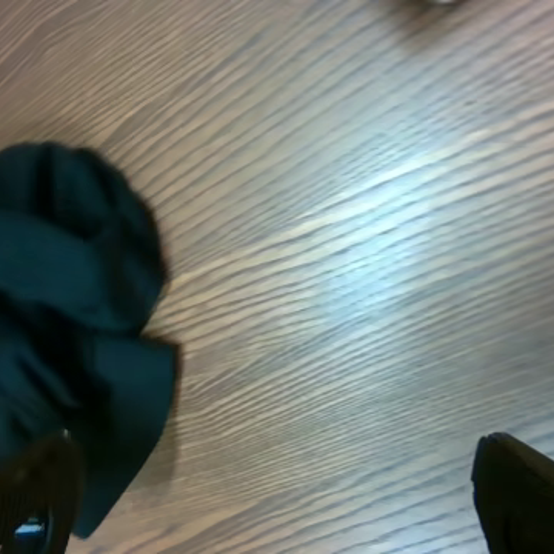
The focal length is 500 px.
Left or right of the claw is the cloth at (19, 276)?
Left
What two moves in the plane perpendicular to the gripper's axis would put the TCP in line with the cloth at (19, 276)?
0.158 m left; 0.056 m down
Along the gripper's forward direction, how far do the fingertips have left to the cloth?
0.203 m
